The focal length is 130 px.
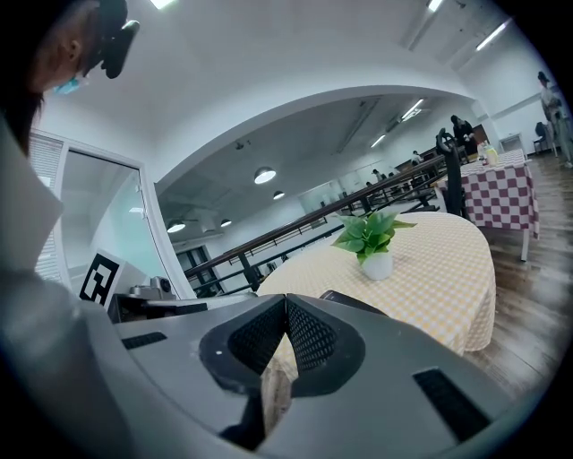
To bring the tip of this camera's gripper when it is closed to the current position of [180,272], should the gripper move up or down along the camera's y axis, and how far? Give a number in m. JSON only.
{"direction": "down", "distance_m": 0.424}

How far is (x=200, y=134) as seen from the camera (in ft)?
3.858

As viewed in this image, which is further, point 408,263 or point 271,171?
point 271,171

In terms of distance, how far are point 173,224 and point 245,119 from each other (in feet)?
11.072

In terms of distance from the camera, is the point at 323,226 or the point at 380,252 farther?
the point at 323,226

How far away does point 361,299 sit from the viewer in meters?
0.291

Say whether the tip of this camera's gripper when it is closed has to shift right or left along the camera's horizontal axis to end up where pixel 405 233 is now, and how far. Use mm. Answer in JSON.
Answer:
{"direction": "right", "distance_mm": 531}

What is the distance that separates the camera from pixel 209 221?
444.6 centimetres

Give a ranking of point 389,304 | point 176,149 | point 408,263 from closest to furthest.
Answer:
point 389,304, point 408,263, point 176,149

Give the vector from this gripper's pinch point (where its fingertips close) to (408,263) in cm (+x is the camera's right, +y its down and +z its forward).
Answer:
(37.1, 5.0, 20.0)

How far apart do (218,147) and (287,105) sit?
0.890m

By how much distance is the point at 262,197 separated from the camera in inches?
236.30

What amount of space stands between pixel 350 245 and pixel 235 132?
1.573 meters

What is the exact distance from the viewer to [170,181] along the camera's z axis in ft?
4.467

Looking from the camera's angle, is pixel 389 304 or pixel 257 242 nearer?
pixel 389 304

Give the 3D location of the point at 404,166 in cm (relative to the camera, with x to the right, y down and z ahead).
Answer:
(533.4, -275.5, 452.6)

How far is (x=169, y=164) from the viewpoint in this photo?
3.985ft

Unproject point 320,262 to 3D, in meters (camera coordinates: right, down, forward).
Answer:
(0.180, 0.175, 0.662)

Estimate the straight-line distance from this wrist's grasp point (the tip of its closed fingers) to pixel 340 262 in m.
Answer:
0.517

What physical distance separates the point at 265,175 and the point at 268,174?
65mm

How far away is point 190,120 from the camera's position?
116.6 cm

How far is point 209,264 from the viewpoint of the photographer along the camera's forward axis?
4.398 ft

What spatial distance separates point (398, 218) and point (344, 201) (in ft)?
1.890

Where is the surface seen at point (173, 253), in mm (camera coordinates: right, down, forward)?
(-1197, 272, 1192)

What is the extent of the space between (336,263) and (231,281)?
697.9 cm

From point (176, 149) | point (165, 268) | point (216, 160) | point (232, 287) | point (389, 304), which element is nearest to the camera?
point (389, 304)

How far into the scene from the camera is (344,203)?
120.8 cm
